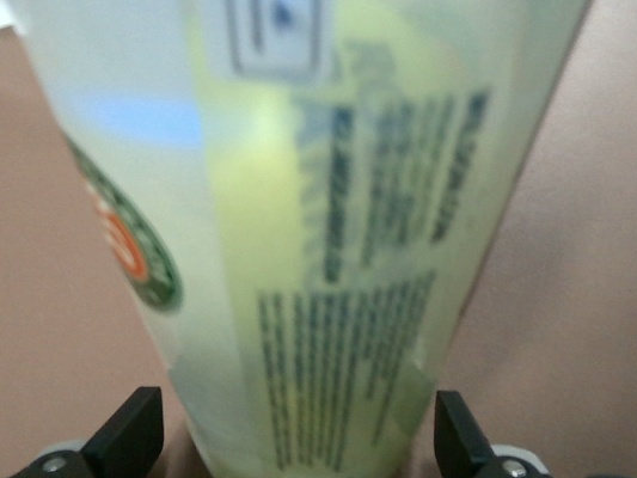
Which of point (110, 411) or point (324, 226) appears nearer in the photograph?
point (324, 226)

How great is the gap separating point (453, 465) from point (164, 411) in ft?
0.331

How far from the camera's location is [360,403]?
0.090 meters

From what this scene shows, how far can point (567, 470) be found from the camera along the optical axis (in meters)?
0.153

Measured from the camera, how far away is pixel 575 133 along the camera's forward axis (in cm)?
30.3

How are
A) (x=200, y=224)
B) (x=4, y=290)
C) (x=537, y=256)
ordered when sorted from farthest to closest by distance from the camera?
(x=537, y=256) > (x=4, y=290) > (x=200, y=224)

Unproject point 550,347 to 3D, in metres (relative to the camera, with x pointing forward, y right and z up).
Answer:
(0.187, 0.095, -0.045)

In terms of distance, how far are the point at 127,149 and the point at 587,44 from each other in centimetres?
46.6

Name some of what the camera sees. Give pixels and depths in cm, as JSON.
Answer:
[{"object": "can", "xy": [326, 227], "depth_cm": 6.3}]

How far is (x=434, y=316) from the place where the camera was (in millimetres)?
83

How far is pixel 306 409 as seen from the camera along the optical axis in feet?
0.288

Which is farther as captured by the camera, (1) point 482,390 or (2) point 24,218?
(2) point 24,218

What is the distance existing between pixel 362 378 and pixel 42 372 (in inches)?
5.76

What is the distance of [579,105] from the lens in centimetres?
33.0

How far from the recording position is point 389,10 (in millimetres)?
51

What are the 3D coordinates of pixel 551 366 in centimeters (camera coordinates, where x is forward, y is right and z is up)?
(18.1, 9.3, -5.1)

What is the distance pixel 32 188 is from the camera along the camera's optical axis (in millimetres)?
252

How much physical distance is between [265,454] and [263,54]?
0.278ft
